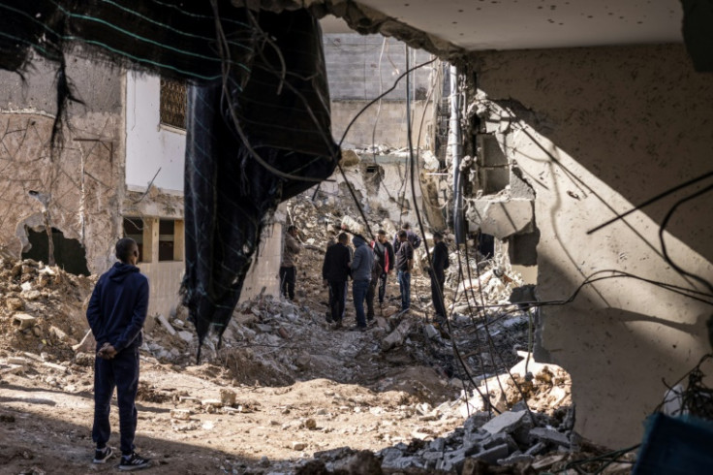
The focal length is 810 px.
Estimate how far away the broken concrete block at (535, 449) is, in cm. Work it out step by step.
Endpoints: (527, 454), (544, 442)
Real size: about 14.8 cm
Size in the image = sqrt((544 - 527)^2 + (454 - 442)^2) = 21 px
Distance = focal length * real size / size in the image = 810 * 14.8 / 21 = 570.9 cm
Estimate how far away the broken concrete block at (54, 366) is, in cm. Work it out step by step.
Endpoints: (41, 362), (67, 370)
Real size: about 29.1 cm
Size in the image = sqrt((67 - 41)^2 + (370 - 362)^2) = 27 px
Distance = focal length * real size / size in the image = 810 * 29.1 / 27 = 873.0 cm
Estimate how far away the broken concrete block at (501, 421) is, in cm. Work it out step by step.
Endpoints: (481, 427), (526, 418)
Real size: about 35.1 cm
Size in the image = sqrt((526 - 481)^2 + (427 - 418)^2) = 46 px
Distance = focal length * real size / size in the image = 810 * 35.1 / 46 = 618.1 cm
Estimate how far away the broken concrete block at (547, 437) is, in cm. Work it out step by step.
Endpoints: (530, 430), (570, 441)
Real size: about 30.0 cm
Size in the image = sqrt((570 - 530)^2 + (441 - 430)^2) = 41 px
Distance = focal length * real size / size in the image = 810 * 30.0 / 41 = 592.7 cm
